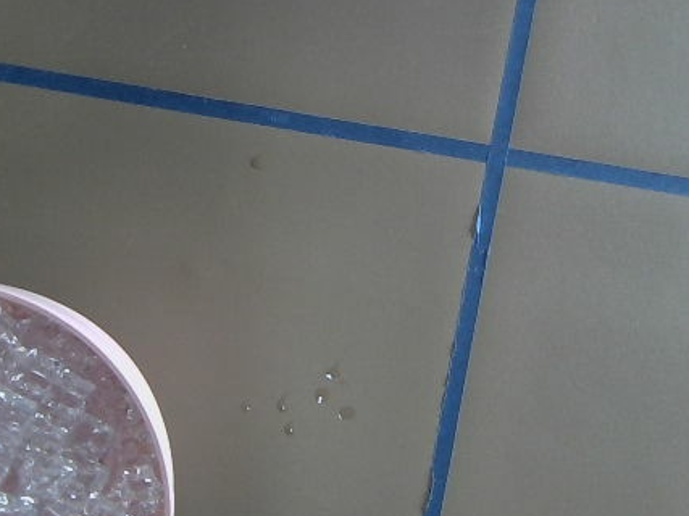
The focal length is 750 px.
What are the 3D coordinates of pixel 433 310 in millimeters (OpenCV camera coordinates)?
(50, 29, 418)

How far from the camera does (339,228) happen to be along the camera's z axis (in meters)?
0.41

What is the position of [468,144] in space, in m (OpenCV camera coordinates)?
(0.068, -0.063, 0.408)

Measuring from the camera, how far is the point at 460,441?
42.7 cm

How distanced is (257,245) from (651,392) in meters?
0.24

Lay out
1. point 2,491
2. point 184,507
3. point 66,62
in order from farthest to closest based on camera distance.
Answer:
point 184,507, point 66,62, point 2,491

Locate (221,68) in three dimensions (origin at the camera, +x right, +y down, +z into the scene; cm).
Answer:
(-6.6, -10.2, 39.8)

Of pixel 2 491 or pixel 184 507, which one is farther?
pixel 184 507

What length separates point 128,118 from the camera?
0.40 meters

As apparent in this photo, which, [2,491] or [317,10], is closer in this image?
[2,491]

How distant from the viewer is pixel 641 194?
0.41 meters

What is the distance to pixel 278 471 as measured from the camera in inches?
16.74

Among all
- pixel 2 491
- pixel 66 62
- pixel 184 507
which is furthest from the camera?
pixel 184 507

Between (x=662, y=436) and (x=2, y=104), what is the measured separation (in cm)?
41.0

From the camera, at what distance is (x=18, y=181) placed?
0.40 meters

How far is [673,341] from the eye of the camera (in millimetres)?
425

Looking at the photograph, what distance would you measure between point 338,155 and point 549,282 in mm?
138

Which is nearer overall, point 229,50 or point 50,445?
point 50,445

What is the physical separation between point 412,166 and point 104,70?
17.4 centimetres

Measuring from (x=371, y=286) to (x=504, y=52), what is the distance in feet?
0.48

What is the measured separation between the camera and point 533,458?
1.410 ft

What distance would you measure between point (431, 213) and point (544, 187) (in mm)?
64

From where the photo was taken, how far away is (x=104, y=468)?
37.2cm
